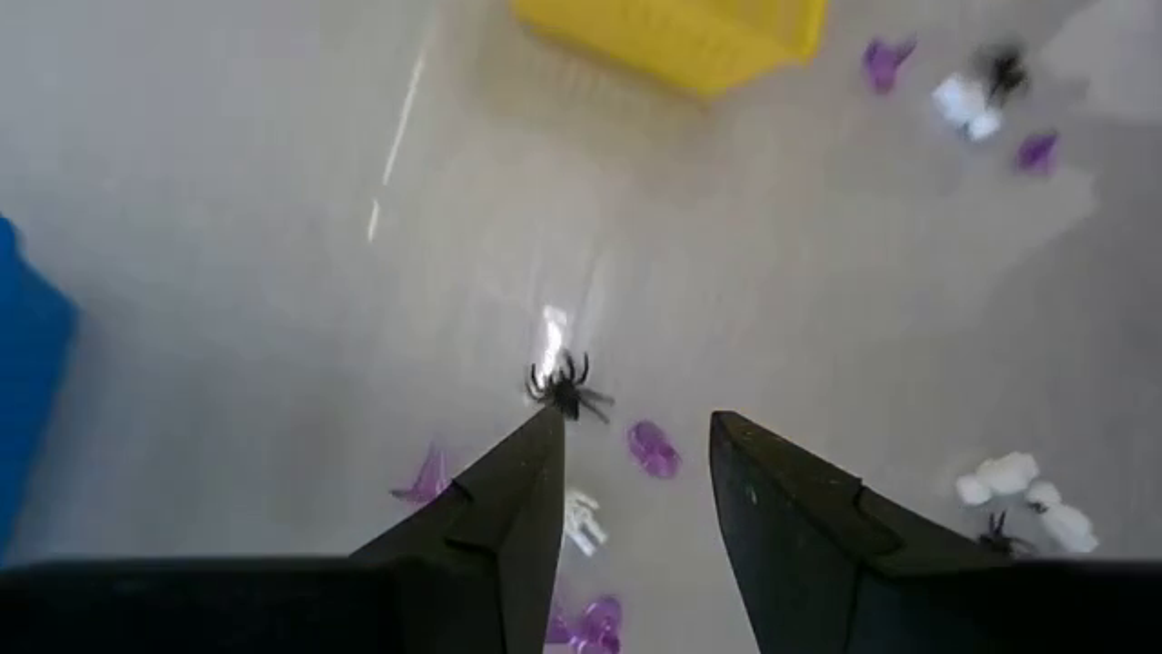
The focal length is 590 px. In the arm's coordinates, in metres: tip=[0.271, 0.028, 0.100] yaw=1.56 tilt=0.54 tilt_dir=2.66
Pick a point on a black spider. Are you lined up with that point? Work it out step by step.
Black spider: at (571, 386)
Going straight down, the gripper lands at: (535, 423)
Offset right in the picture ≈ 0.014 m
Offset up in the picture ≈ 0.013 m
Picture right, in the arm's axes = (cos(yaw), sin(yaw)) = (cos(1.56), sin(1.56)) = (0.011, 1.000)
Picture up, in the arm's axes = (-sin(yaw), cos(yaw)) = (-1.000, 0.011)
Move = offset right * picture right + offset up * picture up = 0.014 * (0.011, 1.000) + 0.013 * (-1.000, 0.011) = (-0.013, 0.014) m
Target = tip + move = (0.271, 0.028) + (-0.013, 0.014) = (0.258, 0.042) m
Distance to move = sqrt((-0.013)^2 + 0.014^2) = 0.019 m
Lined up (within 0.02 m)? 0.019 < 0.02, so yes
